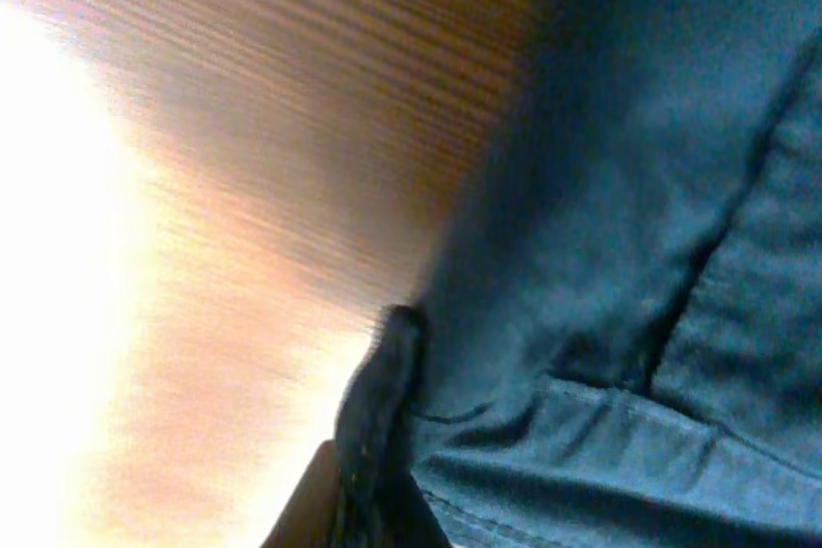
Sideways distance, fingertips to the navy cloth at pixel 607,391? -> Right: 6.3 cm.
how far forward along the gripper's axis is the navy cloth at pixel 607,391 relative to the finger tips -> 3.4 cm.
